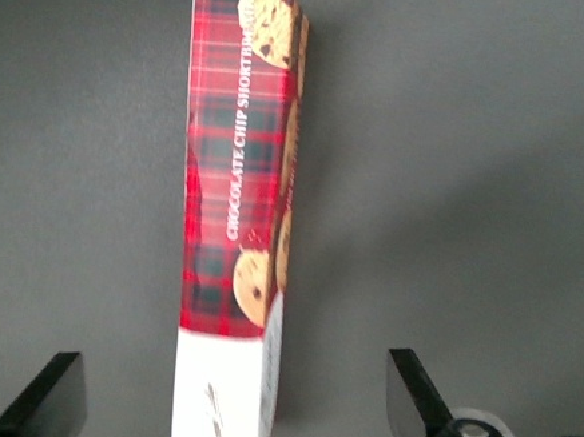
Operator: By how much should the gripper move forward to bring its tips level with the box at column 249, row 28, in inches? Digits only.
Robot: 2.4
